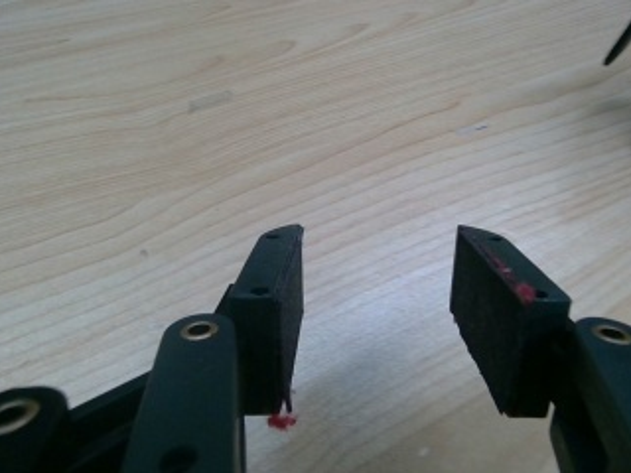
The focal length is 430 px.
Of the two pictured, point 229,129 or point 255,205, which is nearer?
point 255,205

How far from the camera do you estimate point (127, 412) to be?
0.065 meters

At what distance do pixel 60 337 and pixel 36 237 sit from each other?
46 mm

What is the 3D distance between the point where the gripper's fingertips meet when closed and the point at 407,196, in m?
0.066

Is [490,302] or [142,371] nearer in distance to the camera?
[490,302]

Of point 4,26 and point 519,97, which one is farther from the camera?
point 4,26

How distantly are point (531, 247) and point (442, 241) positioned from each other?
3.2 cm

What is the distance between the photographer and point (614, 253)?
14.9 cm

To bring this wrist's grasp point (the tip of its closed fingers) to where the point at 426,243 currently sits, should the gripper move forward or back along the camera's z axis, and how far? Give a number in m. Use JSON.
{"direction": "forward", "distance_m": 0.042}

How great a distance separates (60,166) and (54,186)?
12mm

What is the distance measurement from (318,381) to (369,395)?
1.5 cm

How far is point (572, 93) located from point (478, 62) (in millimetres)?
53

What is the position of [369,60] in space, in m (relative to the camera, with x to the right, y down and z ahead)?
(0.030, -0.098, 0.237)

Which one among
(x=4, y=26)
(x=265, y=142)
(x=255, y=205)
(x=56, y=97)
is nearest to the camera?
(x=255, y=205)

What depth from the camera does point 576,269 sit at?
0.146 metres

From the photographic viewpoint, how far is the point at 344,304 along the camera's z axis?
0.459 feet

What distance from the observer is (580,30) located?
256 mm

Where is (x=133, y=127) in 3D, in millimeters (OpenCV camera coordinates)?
(-84, -51, 202)

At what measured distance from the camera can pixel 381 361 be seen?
5.00 inches

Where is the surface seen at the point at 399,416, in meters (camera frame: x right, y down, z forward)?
(0.023, 0.050, 0.117)

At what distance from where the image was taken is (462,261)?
9.5 cm

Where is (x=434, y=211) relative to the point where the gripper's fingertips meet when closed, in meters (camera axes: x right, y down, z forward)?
(0.031, -0.017, 0.051)

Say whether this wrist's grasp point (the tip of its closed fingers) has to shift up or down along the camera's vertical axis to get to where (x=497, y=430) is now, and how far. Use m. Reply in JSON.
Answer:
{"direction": "down", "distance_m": 0.045}

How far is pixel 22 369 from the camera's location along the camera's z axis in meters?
0.130

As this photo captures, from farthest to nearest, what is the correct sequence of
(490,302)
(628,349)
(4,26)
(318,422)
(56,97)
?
(4,26) → (56,97) → (318,422) → (490,302) → (628,349)

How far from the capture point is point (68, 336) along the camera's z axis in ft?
0.446

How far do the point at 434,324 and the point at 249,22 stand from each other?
223 millimetres
